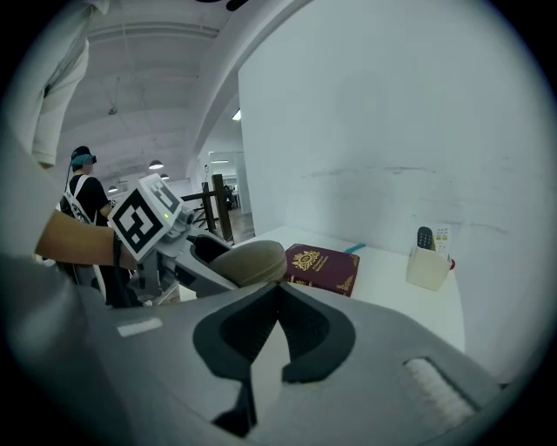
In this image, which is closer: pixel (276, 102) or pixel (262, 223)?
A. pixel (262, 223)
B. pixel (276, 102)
B
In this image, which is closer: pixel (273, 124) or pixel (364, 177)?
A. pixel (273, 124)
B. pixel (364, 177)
B
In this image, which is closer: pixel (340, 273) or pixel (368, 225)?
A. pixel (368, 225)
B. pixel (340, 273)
B
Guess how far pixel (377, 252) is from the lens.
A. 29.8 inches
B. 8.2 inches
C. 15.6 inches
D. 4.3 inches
C
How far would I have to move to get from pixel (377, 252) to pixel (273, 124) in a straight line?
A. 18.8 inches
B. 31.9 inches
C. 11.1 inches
B
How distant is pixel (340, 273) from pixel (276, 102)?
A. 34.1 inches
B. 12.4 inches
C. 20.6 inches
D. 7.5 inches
A
